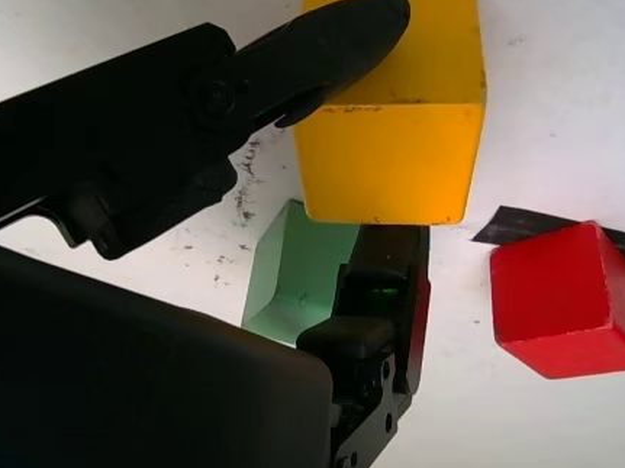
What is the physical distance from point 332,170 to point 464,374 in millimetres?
316

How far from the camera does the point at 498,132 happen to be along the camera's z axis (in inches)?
8.06

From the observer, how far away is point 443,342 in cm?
36.6

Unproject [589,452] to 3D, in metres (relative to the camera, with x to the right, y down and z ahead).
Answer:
(0.261, 0.206, 0.553)

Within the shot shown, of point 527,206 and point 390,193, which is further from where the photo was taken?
point 527,206

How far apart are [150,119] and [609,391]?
1.388 feet

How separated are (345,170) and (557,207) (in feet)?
0.449

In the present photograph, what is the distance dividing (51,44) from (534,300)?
20.9 centimetres

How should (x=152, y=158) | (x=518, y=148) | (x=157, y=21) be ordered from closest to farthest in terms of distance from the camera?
(x=152, y=158) < (x=157, y=21) < (x=518, y=148)

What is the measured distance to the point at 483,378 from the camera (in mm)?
414

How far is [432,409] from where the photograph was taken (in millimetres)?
492

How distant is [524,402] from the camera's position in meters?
0.449

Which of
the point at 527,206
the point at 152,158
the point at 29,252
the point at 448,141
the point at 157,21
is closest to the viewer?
the point at 152,158

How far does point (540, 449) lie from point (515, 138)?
457 mm

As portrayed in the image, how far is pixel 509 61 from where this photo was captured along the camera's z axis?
0.585ft

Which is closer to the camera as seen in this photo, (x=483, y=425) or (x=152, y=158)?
(x=152, y=158)

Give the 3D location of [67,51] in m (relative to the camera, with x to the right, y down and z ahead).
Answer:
(-0.084, -0.062, 0.189)

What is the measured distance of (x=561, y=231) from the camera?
0.808 feet

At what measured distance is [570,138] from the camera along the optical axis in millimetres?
204

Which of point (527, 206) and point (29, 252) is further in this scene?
point (29, 252)

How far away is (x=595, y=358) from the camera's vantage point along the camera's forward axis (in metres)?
0.240

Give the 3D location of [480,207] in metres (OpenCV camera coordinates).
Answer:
(0.070, -0.011, 0.242)

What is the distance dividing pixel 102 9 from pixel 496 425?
0.473 metres
